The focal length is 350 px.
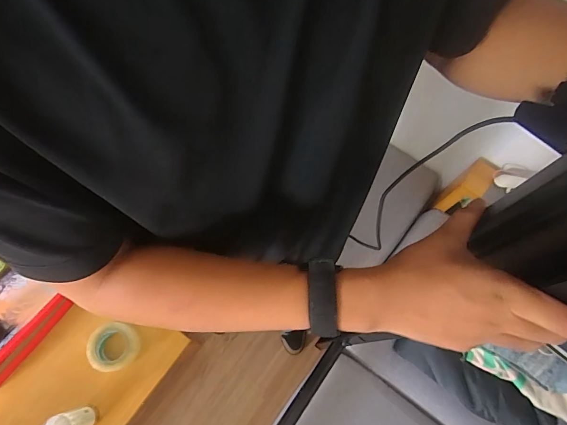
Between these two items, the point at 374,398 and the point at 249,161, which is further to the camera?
the point at 374,398

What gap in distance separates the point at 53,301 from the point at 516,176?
1.294m

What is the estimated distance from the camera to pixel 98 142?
0.191 metres

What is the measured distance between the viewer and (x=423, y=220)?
1256mm

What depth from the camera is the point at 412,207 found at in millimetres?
1256

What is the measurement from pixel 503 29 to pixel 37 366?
113.3cm

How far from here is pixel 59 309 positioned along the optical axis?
888 millimetres

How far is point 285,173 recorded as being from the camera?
29.6 cm

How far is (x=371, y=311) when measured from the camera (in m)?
0.275

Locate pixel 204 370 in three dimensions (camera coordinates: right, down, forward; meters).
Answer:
(-0.299, 0.597, 1.286)

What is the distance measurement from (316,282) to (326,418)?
0.905 metres

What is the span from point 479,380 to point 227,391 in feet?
2.704

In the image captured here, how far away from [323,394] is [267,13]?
1.047m

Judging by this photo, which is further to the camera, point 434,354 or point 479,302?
point 434,354

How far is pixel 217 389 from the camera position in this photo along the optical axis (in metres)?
1.263

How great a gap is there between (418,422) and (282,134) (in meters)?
1.056

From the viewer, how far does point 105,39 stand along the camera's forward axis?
0.535 ft

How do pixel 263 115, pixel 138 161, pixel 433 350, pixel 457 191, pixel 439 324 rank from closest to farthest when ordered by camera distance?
1. pixel 138 161
2. pixel 263 115
3. pixel 439 324
4. pixel 433 350
5. pixel 457 191

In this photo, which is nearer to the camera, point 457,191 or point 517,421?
point 517,421

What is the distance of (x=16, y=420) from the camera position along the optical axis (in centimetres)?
80.8

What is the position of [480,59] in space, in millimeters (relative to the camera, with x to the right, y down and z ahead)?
(181, -142, 335)

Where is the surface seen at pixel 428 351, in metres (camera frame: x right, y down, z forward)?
(0.400, 0.386, 0.982)

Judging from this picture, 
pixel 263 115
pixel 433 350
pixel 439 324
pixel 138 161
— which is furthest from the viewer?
pixel 433 350
